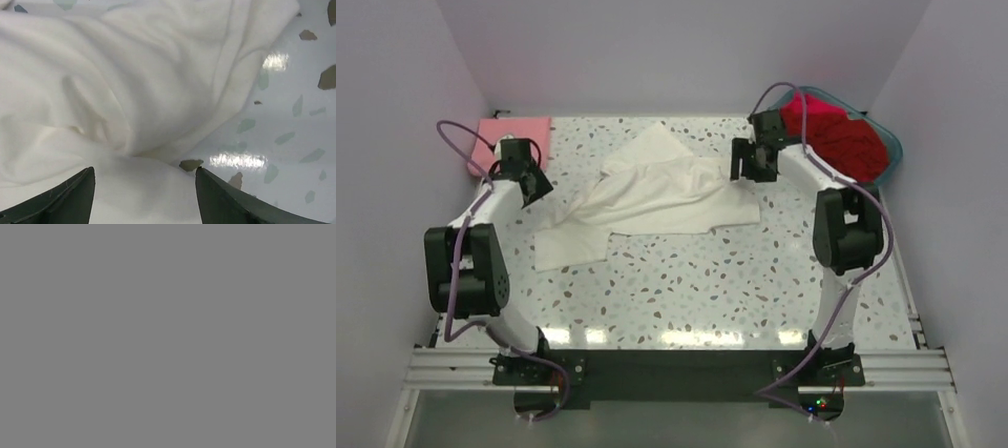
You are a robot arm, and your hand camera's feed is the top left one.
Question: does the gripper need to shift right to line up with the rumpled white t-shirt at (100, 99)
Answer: No

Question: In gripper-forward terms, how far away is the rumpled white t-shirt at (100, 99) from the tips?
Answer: About 55 mm along the axis.

